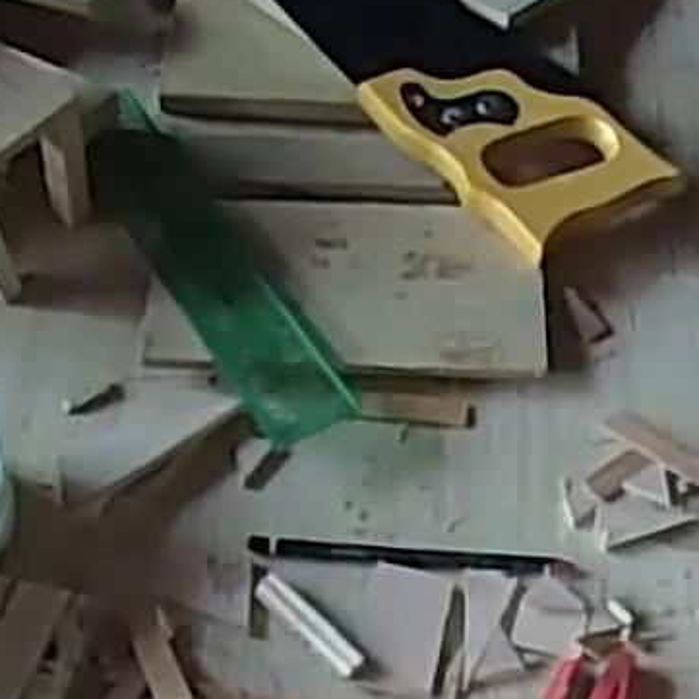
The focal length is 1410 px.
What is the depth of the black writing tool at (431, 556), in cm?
61.7
